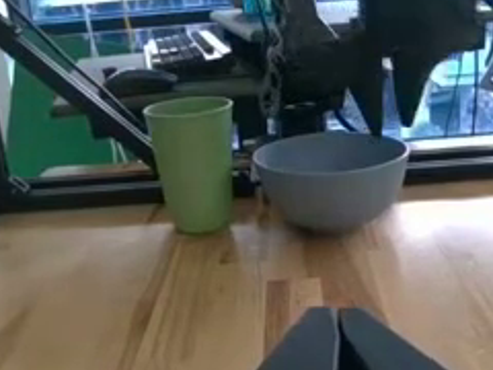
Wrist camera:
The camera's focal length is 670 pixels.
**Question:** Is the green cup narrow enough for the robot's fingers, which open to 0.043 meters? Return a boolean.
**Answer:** false

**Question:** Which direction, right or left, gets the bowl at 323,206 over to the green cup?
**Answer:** left

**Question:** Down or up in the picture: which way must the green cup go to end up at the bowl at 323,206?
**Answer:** down

